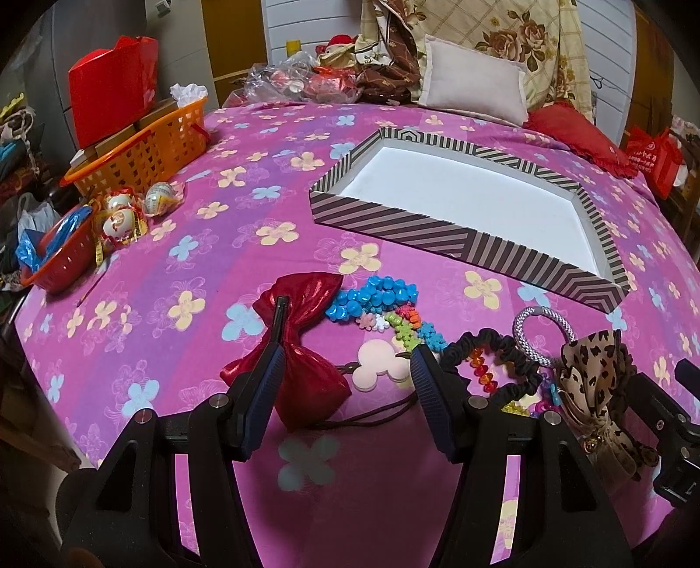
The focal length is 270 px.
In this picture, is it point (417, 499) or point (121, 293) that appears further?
point (121, 293)

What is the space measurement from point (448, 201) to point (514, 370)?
0.200 m

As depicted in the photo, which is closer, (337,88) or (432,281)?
(432,281)

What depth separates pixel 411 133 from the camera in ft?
1.153

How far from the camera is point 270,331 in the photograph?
168 millimetres

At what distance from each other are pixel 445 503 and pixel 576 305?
8.07 inches

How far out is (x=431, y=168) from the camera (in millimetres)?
333

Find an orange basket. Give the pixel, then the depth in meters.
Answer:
[145,144], 0.301 meters

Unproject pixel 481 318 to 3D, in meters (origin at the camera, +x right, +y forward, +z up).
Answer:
(0.101, 0.184, -0.024)

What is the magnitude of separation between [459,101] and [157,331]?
0.985m

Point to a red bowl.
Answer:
[57,258]

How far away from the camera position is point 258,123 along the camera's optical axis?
53.9 cm

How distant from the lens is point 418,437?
0.441 ft

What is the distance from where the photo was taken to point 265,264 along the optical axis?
231 millimetres

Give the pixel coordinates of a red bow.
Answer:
[297,349]

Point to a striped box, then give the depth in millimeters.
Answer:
(376, 220), 228 millimeters

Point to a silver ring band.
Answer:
(533, 336)

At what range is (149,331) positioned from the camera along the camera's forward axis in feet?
0.615

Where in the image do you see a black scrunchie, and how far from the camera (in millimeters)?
(494,349), 153 millimeters

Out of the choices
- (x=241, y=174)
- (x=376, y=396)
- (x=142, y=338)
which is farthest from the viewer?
(x=241, y=174)

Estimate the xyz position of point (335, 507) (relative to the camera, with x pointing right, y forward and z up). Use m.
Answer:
(-0.006, 0.110, -0.120)

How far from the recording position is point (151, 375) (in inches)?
6.34

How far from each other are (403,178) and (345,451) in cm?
30.1
